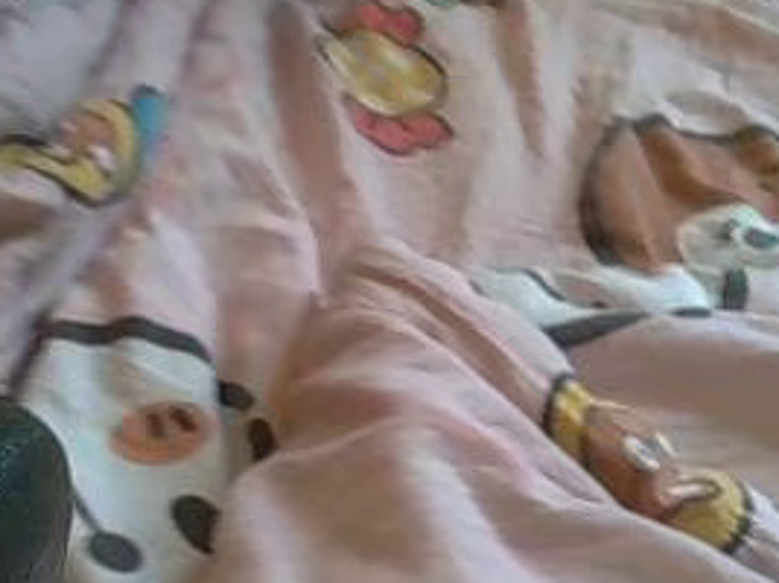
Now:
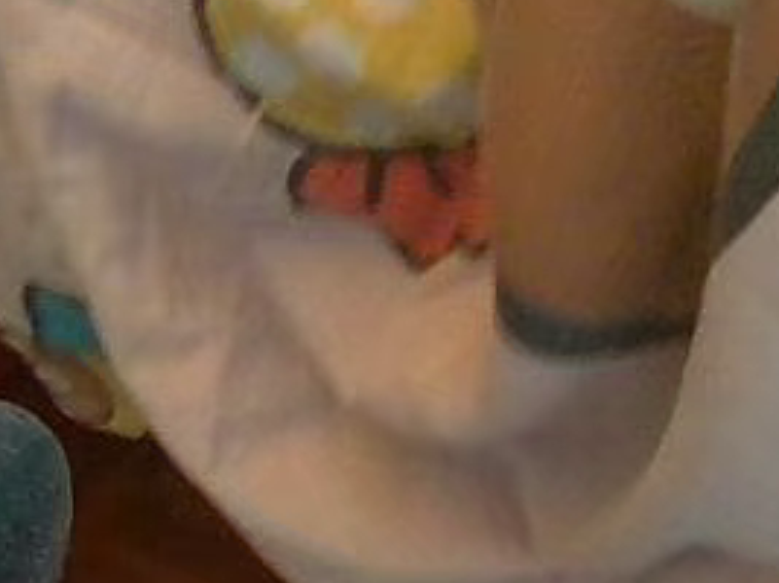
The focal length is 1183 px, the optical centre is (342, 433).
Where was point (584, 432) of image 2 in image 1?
out of view
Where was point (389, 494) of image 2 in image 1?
out of view
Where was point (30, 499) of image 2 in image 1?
on the gripper
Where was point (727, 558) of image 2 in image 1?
out of view
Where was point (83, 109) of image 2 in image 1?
out of view
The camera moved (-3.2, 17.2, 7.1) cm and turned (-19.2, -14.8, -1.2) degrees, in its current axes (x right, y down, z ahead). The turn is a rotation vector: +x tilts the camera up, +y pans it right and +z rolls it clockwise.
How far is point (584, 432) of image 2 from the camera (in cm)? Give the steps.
Same point in image 1: out of view, so can't triangulate
Estimated depth ≈ 25.1 cm
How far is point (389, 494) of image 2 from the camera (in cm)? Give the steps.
Same point in image 1: out of view, so can't triangulate
Estimated depth ≈ 32.7 cm
